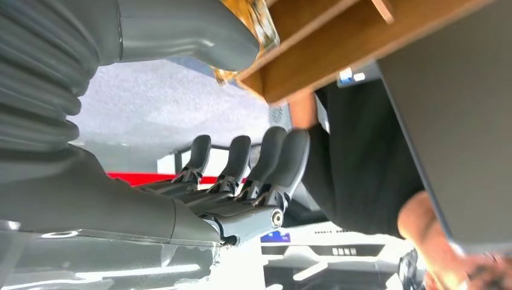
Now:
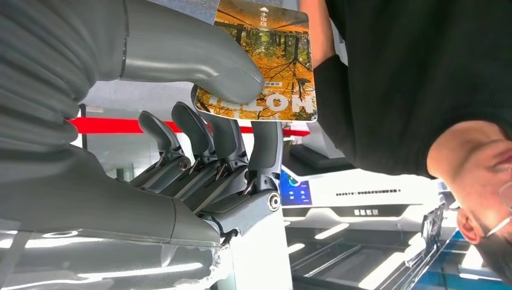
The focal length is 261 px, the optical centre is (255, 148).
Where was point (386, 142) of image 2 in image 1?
[362, 206]
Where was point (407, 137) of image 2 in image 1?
[379, 203]
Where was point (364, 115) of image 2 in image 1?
[343, 181]
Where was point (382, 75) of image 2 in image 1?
[358, 148]
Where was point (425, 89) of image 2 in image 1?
[394, 163]
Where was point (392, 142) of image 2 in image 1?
[367, 206]
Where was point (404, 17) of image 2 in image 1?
[375, 102]
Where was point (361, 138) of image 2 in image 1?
[341, 200]
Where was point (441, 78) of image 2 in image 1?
[405, 155]
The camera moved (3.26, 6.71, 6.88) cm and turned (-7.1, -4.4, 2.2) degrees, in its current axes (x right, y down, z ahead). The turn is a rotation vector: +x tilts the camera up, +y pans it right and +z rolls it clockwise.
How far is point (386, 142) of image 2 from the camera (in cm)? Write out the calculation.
In image 1: (362, 206)
Lens distortion: small
Without the rotation = (362, 206) rotated by (7.1, 4.4, -2.2) degrees = (386, 170)
Shift in y = 170 - 142 = 28 px
Pixels from centre = 170 - 148 = 22 px
Depth = (focal length * move down - pixels from centre * move ahead) / shift = (261 * 6.71 - 22 * 6.88) / 28 = (1751.31 - 151.36) / 28 = 1599.95 / 28 = 57.1 cm
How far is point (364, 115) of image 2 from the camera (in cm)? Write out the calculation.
In image 1: (343, 181)
Lens distortion: small
Without the rotation = (343, 181) rotated by (7.1, 4.4, -2.2) degrees = (366, 145)
Shift in y = 145 - 115 = 30 px
Pixels from centre = 145 - 148 = -3 px
Depth = (focal length * move down - pixels from centre * move ahead) / shift = (261 * 6.71 - (-3) * 6.88) / 30 = (1751.31 - (-20.64)) / 30 = 1771.95 / 30 = 59.1 cm
